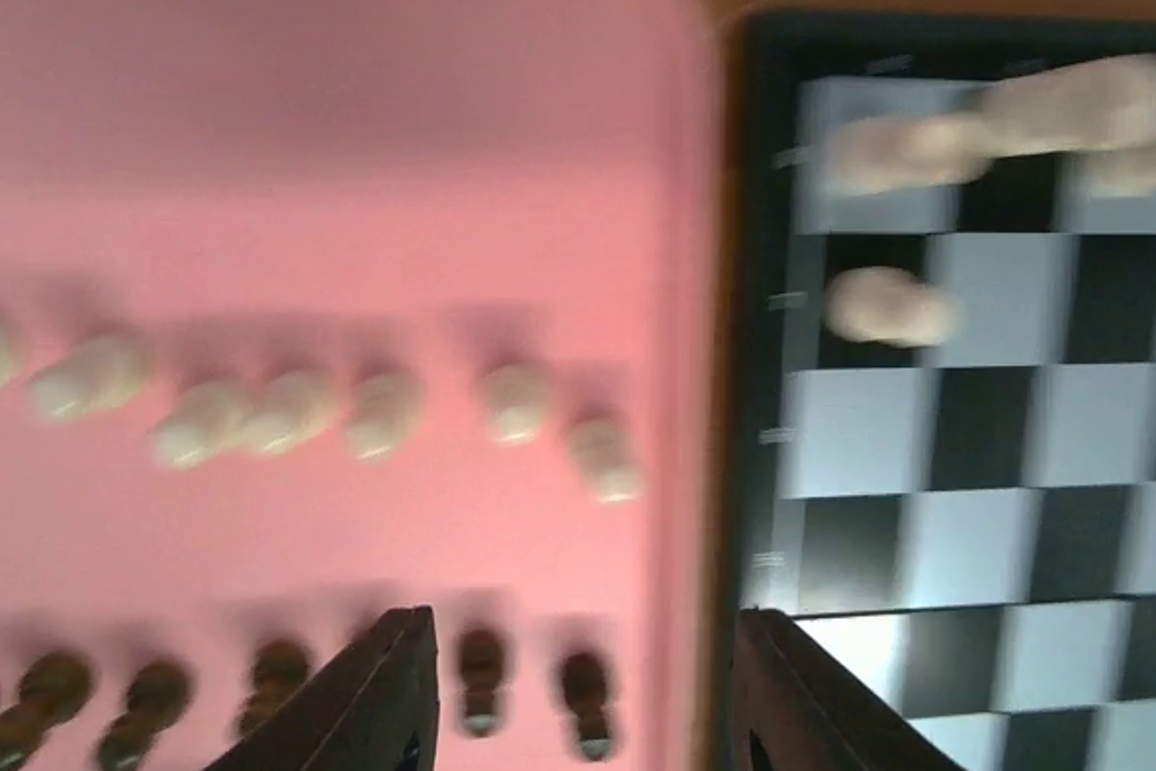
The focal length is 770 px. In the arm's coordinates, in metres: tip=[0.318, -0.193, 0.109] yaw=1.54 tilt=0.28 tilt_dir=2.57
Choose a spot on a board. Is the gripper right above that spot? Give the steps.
Board: pixel (977, 513)
Spot straight below the gripper: (530, 445)
Gap right in the image ≈ 0.112 m
Gap up in the image ≈ -0.018 m
Image right, in the arm's axes = (cos(yaw), sin(yaw)) = (cos(1.54), sin(1.54)) = (0.031, 1.000)
Image up, in the arm's axes = (-sin(yaw), cos(yaw)) = (-1.000, 0.031)
Move = gap right · image right + gap up · image up = 0.112 · (0.031, 1.000) + (-0.018) · (-1.000, 0.031) = (0.021, 0.111) m
Target = tip + move = (0.318, -0.193) + (0.021, 0.111) = (0.339, -0.082) m
Length of the move = √(0.021² + 0.111²) = 0.113 m
Lined up (within 0.02 m)? 0.113 ≥ 0.02, so no
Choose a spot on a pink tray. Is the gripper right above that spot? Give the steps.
Pink tray: pixel (356, 139)
Spot straight below the gripper: (530, 445)
Gap right in the image ≈ -0.037 m
Gap up in the image ≈ 0.072 m
Image right, in the arm's axes = (cos(yaw), sin(yaw)) = (cos(1.54), sin(1.54)) = (0.031, 1.000)
Image up, in the arm's axes = (-sin(yaw), cos(yaw)) = (-1.000, 0.031)
Move = gap right · image right + gap up · image up = -0.037 · (0.031, 1.000) + 0.072 · (-1.000, 0.031) = (-0.073, -0.035) m
Target = tip + move = (0.318, -0.193) + (-0.073, -0.035) = (0.245, -0.228) m
Length of the move = √((-0.073)² + (-0.035)²) = 0.081 m
Lined up (within 0.02 m)? 0.081 ≥ 0.02, so no
